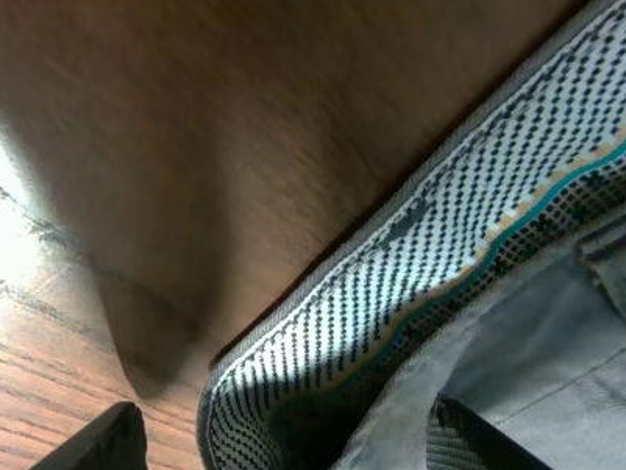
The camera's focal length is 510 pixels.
What's the z-distance of pixel [133, 277] from the camera?
Answer: Approximately 7.5 centimetres.
Is pixel [85, 145] out past 3 centimetres from the camera? Reply YES or NO.
Answer: YES
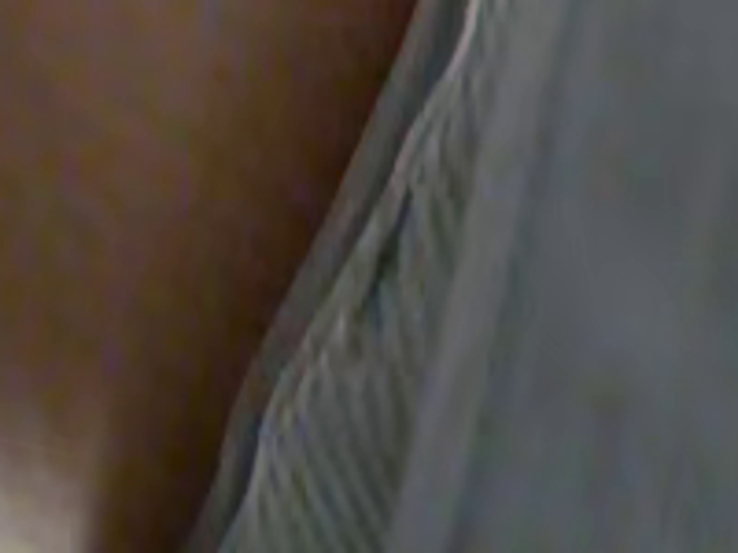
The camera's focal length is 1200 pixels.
What's the z-distance of pixel [208, 377] from the camera?
Answer: Approximately 9.6 centimetres.
Is pixel [49, 237] out past 20 centimetres from the camera? Reply YES or NO.
Answer: NO
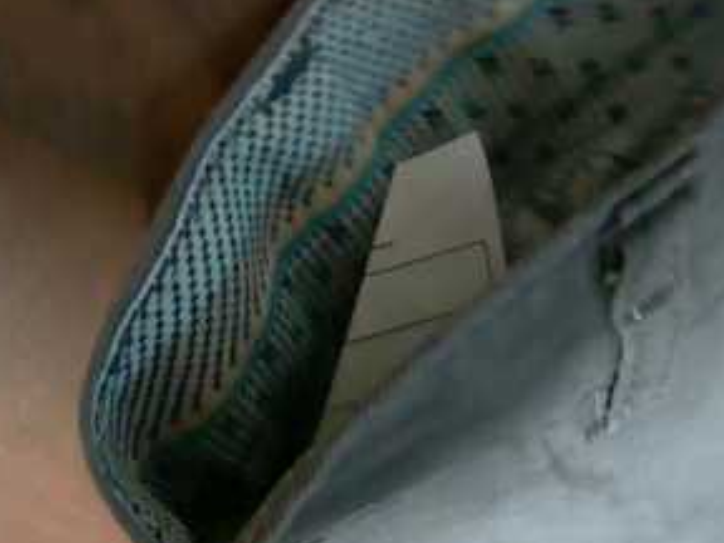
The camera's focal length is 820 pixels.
What's the z-distance of pixel [46, 224] from the camera?
Answer: Approximately 9.5 centimetres.
Is pixel [1, 23] out past 10 centimetres from the camera? Reply YES or NO.
Answer: NO
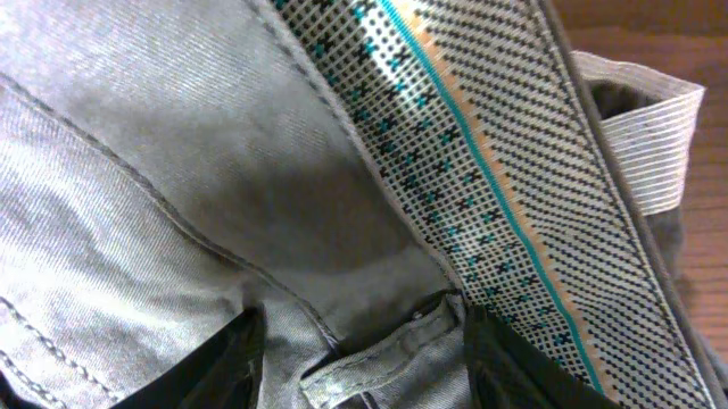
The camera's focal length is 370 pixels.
What's the z-distance of pixel [463, 199] from the camera?
Answer: Approximately 8.7 centimetres.
Is pixel [304, 61] out past 6.3 centimetres from the camera? Reply YES or NO.
Answer: YES
